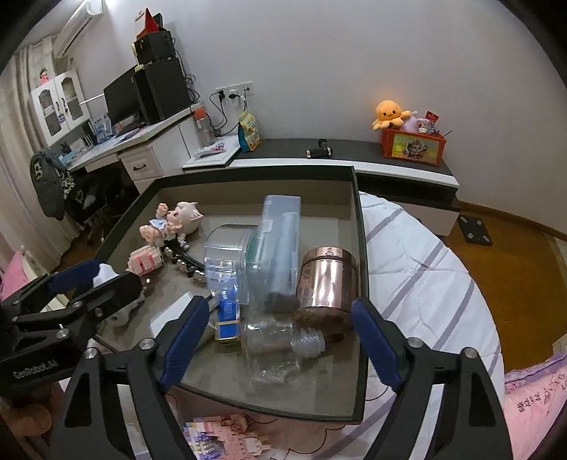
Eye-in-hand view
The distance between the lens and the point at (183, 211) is 23.8cm.
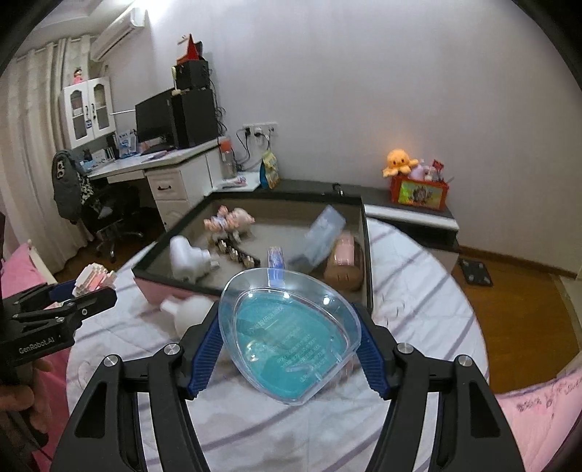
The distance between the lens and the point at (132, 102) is 139.0cm.
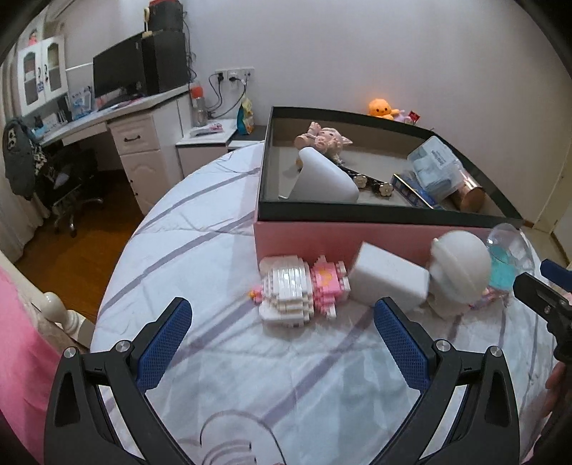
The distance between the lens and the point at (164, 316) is 8.4cm.
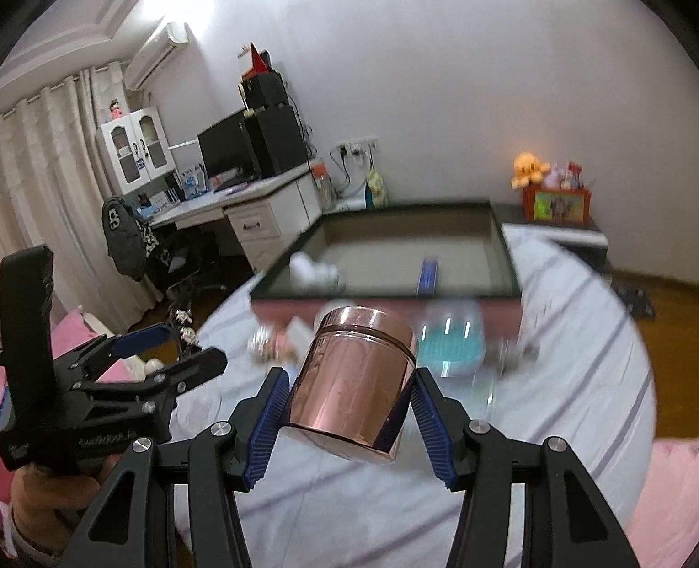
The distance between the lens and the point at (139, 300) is 202.7cm.
